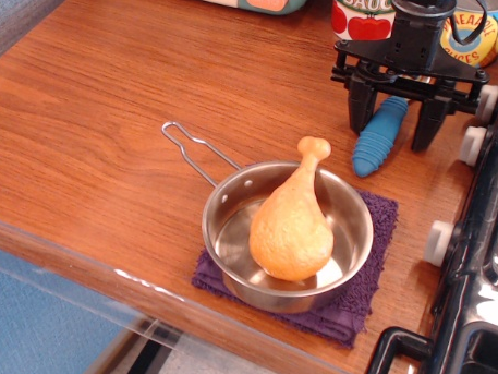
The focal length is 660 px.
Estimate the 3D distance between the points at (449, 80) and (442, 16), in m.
0.048
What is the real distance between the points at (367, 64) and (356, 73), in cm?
1.0
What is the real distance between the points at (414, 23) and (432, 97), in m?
0.056
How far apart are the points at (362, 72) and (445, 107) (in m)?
0.060
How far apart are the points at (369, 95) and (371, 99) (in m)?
0.013
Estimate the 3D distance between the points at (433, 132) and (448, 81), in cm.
3.7
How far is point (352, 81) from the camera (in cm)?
46.4
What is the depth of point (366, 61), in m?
0.465
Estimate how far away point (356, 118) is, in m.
0.481
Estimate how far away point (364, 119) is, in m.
0.479
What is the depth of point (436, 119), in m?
0.452
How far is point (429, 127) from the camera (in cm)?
45.8
